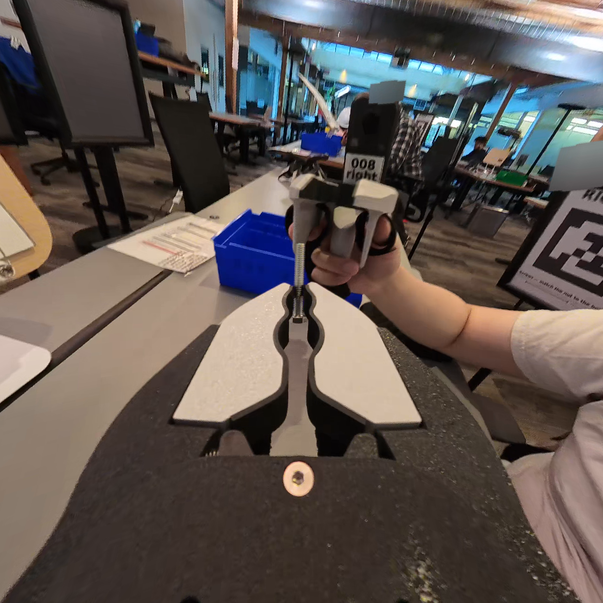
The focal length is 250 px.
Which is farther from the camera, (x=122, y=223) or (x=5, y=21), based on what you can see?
(x=5, y=21)

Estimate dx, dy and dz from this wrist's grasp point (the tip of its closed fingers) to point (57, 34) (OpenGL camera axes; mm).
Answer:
(-529, 571, -404)

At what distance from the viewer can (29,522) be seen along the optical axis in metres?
0.21

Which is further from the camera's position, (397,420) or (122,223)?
(122,223)

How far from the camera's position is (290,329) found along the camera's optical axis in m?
0.45

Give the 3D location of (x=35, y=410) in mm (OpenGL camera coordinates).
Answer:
(-288, -118, -274)

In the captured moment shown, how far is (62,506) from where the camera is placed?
21.9 cm

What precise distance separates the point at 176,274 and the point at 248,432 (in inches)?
20.39

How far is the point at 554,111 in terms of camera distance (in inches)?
196.65

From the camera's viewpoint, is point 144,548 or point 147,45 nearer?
point 144,548

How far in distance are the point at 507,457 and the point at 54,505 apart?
72.6 cm

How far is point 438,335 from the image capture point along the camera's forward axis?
15.11 inches

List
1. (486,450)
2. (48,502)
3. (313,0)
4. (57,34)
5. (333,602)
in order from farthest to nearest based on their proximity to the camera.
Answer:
1. (313,0)
2. (57,34)
3. (48,502)
4. (486,450)
5. (333,602)

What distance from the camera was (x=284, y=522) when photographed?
0.143 feet

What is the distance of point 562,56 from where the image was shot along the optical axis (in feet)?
13.52

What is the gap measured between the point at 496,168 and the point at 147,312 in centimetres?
533.0

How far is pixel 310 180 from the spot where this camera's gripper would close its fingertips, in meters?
0.07

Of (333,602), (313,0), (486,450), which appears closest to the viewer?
(333,602)

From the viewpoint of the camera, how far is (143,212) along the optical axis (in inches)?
94.48

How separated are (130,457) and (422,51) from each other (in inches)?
291.05

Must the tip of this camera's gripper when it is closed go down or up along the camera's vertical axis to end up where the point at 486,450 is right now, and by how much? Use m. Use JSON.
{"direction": "down", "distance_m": 0.042}

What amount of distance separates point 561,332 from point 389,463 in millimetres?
392

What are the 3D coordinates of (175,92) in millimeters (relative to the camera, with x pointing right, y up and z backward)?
(-1331, 2197, -2664)

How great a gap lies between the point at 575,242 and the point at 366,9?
5953 millimetres

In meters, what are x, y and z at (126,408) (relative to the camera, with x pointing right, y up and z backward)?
(-0.045, -0.028, -0.065)

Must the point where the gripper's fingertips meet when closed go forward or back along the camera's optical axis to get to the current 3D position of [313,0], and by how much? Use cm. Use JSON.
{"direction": "forward", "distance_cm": 413.7}

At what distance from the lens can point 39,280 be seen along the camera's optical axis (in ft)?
1.42
